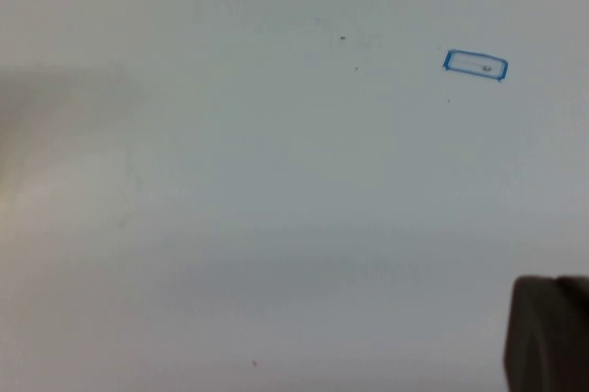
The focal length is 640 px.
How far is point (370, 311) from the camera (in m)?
0.270
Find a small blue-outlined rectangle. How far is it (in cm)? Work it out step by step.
Position in the image: (467, 62)
Opposite edges: (446, 58), (506, 70)
Span in pixels = sqrt((506 - 446)^2 + (70 - 58)^2) = 61 px
Real span: about 3.7 cm
Depth = focal length * real span / span in pixels = 640 * 3.7 / 61 = 38.8 cm
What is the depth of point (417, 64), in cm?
39.4
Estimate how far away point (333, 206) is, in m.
0.311
